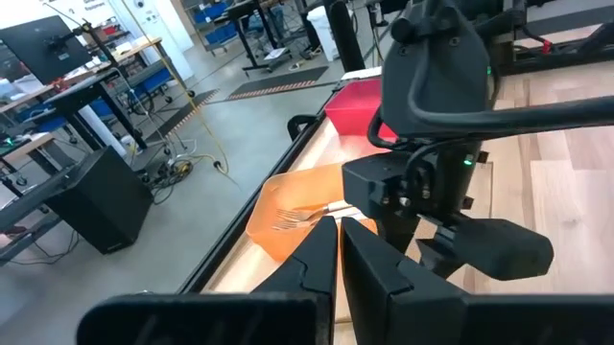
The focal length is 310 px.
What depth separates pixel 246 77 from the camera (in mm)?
4740

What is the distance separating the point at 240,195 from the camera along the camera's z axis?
2297 millimetres

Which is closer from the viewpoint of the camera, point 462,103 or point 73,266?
point 462,103

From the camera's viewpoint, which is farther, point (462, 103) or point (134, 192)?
point (134, 192)

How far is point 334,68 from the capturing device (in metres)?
3.666

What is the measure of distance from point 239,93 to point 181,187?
6.400 feet

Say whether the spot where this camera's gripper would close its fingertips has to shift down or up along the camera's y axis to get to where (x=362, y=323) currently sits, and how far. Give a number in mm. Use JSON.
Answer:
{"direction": "down", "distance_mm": 18}

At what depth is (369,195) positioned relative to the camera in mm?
223

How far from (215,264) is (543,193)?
45.6 cm

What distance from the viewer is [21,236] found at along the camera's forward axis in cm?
233.4

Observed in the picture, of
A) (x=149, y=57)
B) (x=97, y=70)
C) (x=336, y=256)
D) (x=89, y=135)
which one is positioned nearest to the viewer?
(x=336, y=256)

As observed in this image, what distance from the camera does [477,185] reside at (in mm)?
422

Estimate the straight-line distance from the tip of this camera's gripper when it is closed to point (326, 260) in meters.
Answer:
0.039

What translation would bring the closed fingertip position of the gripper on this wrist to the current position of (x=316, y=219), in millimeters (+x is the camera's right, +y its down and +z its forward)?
(0, 50, 373)

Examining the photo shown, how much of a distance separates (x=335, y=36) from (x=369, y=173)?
1.896 meters

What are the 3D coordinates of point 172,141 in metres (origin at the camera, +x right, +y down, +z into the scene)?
(-1.610, -0.398, 3.628)

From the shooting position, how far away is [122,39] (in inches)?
192.78

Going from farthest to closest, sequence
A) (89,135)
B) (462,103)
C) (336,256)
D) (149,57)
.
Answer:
1. (149,57)
2. (89,135)
3. (462,103)
4. (336,256)

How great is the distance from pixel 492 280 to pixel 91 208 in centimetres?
237.9

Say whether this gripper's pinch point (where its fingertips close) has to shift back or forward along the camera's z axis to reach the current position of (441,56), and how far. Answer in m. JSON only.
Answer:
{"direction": "forward", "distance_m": 0.066}

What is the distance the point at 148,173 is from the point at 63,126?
925mm

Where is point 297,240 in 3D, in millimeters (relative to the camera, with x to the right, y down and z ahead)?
(-16, 85, 408)

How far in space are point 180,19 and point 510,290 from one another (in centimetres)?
677.0

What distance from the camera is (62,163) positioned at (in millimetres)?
2358

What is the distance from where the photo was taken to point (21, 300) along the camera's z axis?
2.201m

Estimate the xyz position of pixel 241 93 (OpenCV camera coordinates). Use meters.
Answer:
(-0.925, -1.108, 4.197)
